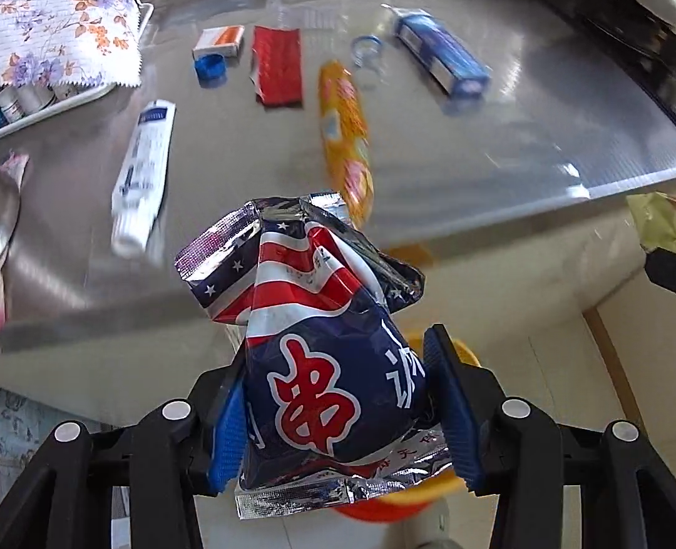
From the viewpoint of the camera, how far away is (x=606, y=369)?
92.1 cm

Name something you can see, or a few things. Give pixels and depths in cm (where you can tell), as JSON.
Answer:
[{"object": "floral cloth", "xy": [24, 10]}, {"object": "red wrapper", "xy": [278, 66], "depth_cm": 32.6}, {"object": "blue cap", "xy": [210, 69], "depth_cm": 32.2}, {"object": "yellow sausage pack", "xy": [343, 135], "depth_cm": 25.4}, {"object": "blue box", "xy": [440, 54], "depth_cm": 30.9}, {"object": "white tube", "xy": [143, 172], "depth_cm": 25.5}]

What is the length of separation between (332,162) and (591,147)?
0.825 feet

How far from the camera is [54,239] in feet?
0.802

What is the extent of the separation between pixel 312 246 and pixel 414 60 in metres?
0.333

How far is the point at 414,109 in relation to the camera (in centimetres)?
30.5

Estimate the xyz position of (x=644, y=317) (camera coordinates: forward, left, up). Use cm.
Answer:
(74.4, -77.4, -13.1)

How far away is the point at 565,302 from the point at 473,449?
2.549ft

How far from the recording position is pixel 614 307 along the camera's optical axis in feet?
2.814

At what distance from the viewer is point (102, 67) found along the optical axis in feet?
0.987

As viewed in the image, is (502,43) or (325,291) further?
(502,43)

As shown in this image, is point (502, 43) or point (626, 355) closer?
point (502, 43)

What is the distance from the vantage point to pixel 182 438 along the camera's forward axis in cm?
7.1

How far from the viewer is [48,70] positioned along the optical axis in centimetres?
27.4

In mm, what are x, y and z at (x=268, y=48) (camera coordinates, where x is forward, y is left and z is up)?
(340, 73, 230)

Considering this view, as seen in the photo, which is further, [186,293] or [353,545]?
[353,545]

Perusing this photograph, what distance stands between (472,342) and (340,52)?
1.834 ft

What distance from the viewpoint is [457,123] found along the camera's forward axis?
0.973ft
